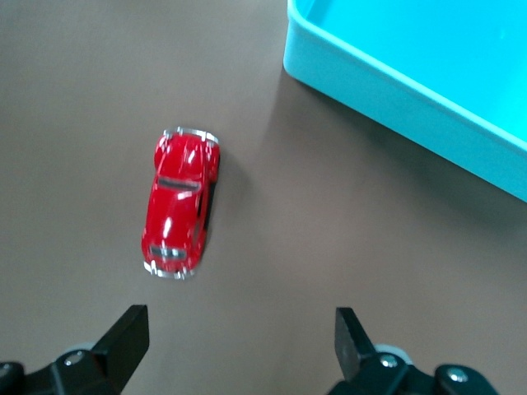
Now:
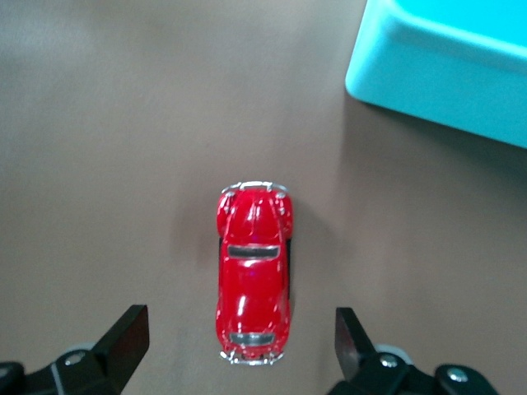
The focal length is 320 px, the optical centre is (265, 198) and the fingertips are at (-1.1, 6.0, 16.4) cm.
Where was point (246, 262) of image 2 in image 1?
[171, 193]
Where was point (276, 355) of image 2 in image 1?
[187, 272]
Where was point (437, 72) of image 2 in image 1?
[346, 72]
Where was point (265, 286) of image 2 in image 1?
[183, 213]
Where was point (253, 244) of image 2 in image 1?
[179, 180]
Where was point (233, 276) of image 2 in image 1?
[159, 203]
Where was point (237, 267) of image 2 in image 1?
[163, 196]
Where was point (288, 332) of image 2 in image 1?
[201, 257]
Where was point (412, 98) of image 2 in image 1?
[332, 86]
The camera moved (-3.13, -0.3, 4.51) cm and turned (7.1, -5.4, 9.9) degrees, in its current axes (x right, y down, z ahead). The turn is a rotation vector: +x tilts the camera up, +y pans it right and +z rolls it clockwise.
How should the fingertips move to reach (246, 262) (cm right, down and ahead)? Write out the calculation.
In image 1: (171, 193)
Lens distortion: small
Without the rotation = (171, 193) rotated by (-7.1, 5.4, -9.9) degrees = (206, 246)
Disparity in x = 206 − 246 = -40 px
Pixels from centre = 206 − 265 = -59 px
Depth = (focal length × move right − pixels from centre × move ahead) ÷ disparity = (320 × (-3.13) − (-59) × 4.51) ÷ (-40) = (-1001.6 − (-266.09)) ÷ (-40) = -735.51 ÷ (-40) = 18.4 cm
Right of the camera = (x − centre x) × depth ÷ focal length = (246 − 265) × 18.4 ÷ 320 = -1.1 cm
Down from the camera = (y − centre y) × depth ÷ focal length = (262 − 198) × 18.4 ÷ 320 = 3.7 cm
Offset = (right, down, depth) − fingertips = (-1.1, 3.7, 18.4) − (-1.1, 6.0, 16.4) = (0.0, -2.3, 2.0) cm
Between the fingers? no
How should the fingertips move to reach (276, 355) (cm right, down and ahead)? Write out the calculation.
In image 1: (187, 272)
Lens distortion: small
Without the rotation = (187, 272) rotated by (-7.1, 5.4, -9.9) degrees = (233, 324)
Disparity in x = 233 − 276 = -43 px
Pixels from centre = 233 − 265 = -32 px
Depth = (focal length × move right − pixels from centre × move ahead) ÷ disparity = (320 × (-3.13) − (-32) × 4.51) ÷ (-43) = (-1001.6 − (-144.32)) ÷ (-43) = -857.28 ÷ (-43) = 19.9 cm
Right of the camera = (x − centre x) × depth ÷ focal length = (276 − 265) × 19.9 ÷ 320 = 0.7 cm
Down from the camera = (y − centre y) × depth ÷ focal length = (355 − 198) × 19.9 ÷ 320 = 9.8 cm
Offset = (right, down, depth) − fingertips = (0.7, 9.8, 19.9) − (-1.1, 6.0, 16.4) = (1.8, 3.8, 3.5) cm
Between the fingers? no
